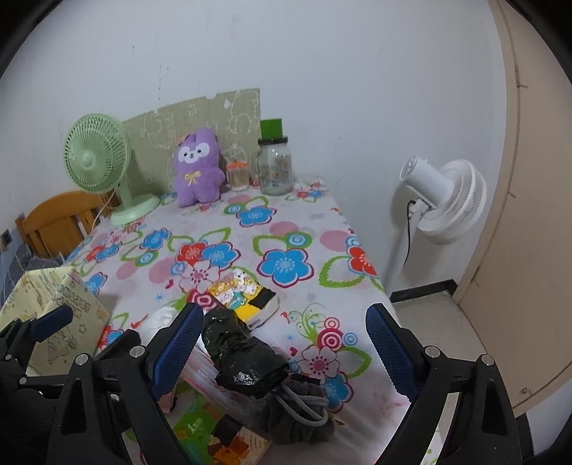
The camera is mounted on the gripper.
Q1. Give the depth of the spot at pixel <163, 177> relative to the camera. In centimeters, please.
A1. 62.4

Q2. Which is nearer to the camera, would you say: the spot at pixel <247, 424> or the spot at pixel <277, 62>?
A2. spot at pixel <247, 424>

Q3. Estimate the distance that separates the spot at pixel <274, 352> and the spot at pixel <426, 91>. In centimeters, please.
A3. 85.2

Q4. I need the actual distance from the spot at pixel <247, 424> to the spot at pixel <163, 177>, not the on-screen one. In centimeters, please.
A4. 71.5

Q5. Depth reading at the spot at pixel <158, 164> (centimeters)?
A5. 59.6

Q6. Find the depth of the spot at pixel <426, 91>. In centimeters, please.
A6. 49.3

